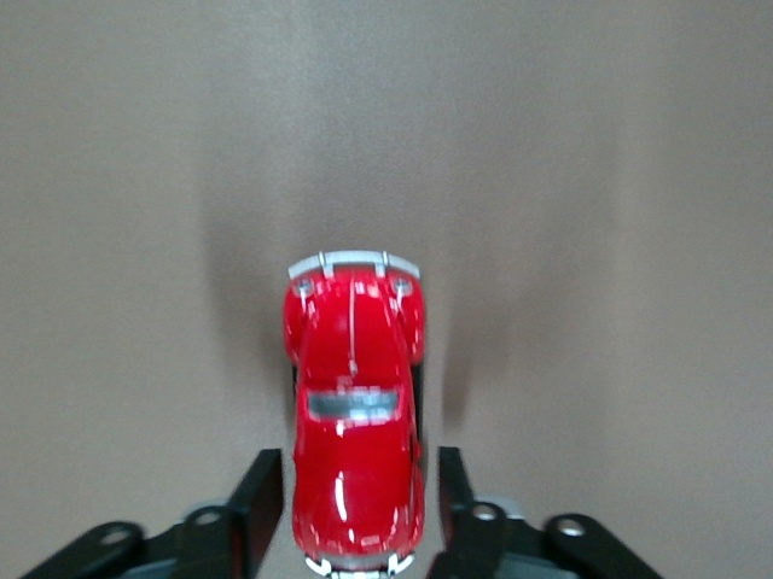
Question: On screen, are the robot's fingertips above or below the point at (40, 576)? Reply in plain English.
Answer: The robot's fingertips appear above the point at (40, 576) in the 2D image.

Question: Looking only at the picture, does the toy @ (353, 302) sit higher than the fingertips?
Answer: Yes.

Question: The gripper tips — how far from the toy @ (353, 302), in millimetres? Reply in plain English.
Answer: Straight-line range from the fingertips to the toy @ (353, 302): 69 mm.

